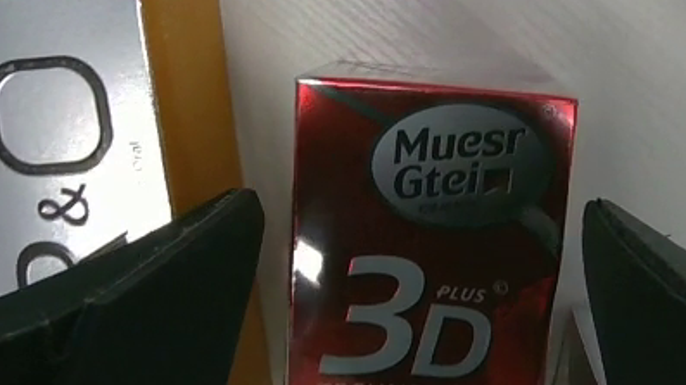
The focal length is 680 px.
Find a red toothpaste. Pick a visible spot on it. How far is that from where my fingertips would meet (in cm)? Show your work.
Where the fingertips would meet: at (419, 211), depth ≈ 14.9 cm
Red toothpaste: at (432, 178), depth ≈ 13.8 cm
Ahead = object depth − fingertip depth = 13.8 − 14.9 = -1.1 cm
Right of the fingertips ≈ 0.3 cm
Down from the fingertips ≈ -0.8 cm
Total distance = √(ahead² + right² + down²) = √((-1.1)² + 0.3² + (-0.8)²) = 1.4 cm
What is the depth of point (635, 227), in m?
0.122
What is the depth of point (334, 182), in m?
0.139
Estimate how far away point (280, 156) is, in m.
0.178
